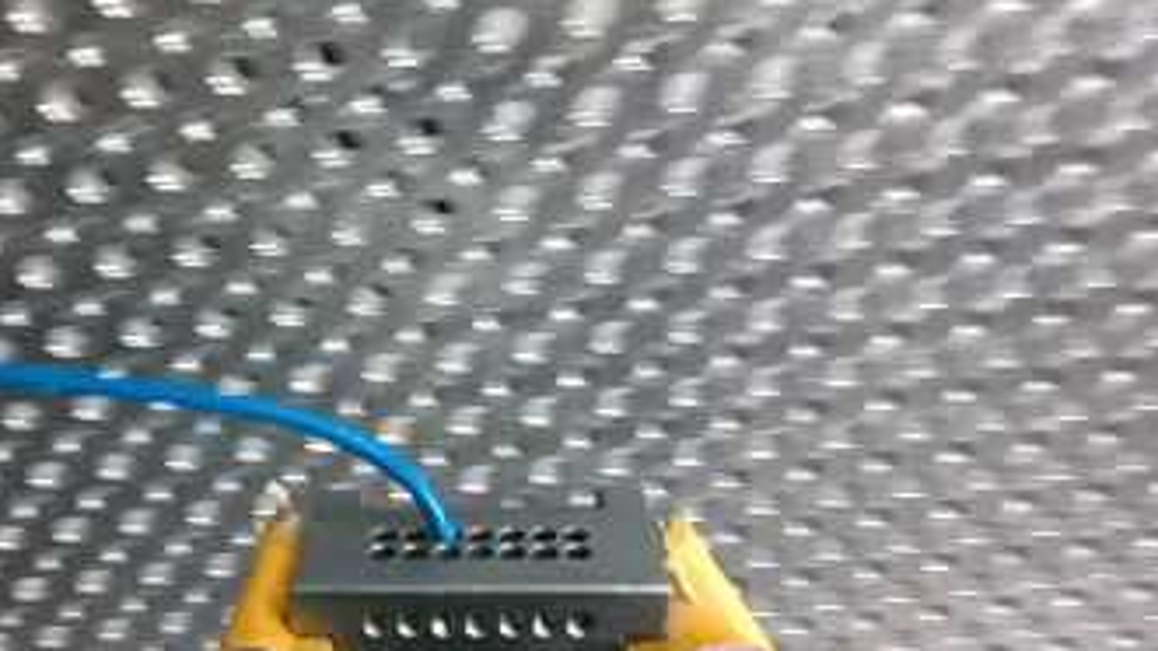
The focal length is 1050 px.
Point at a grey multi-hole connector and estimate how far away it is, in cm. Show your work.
Position in the image: (533, 596)
Edges: (295, 579), (666, 579)
Size in the image = 666 - 295 = 371 px
Physical size ≈ 4.3 cm
Depth = focal length · physical size / size in the image = 1050 · 4.3 / 371 = 12.2 cm
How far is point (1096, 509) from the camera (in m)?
0.300
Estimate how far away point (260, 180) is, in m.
0.252
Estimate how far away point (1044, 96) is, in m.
0.238
